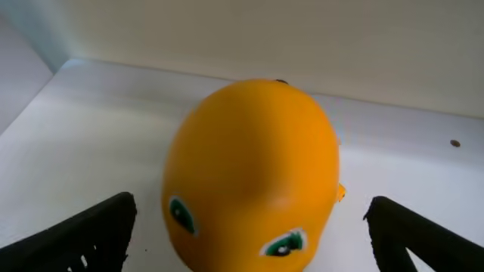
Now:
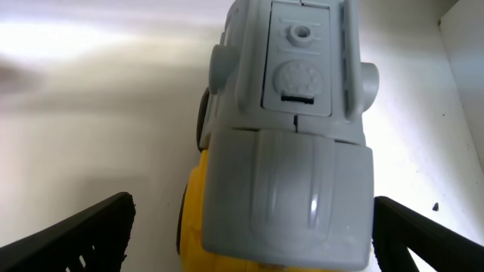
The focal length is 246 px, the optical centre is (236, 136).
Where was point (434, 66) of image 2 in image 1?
out of view
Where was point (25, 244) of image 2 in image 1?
on the gripper
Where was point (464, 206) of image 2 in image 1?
out of view
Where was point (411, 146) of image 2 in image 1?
out of view
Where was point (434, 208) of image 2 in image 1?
out of view
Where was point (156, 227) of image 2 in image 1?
out of view
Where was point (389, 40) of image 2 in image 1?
out of view
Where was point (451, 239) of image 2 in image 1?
on the gripper
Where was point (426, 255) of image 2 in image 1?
on the gripper
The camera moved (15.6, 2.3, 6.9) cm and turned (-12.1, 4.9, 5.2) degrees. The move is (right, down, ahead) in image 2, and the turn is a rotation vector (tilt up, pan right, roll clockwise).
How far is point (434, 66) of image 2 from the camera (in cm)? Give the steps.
Same point in image 1: out of view, so can't triangulate
Depth: about 14.2 cm
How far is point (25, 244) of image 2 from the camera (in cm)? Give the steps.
Same point in image 1: it moves with the camera, so can't triangulate
Depth: about 5.9 cm
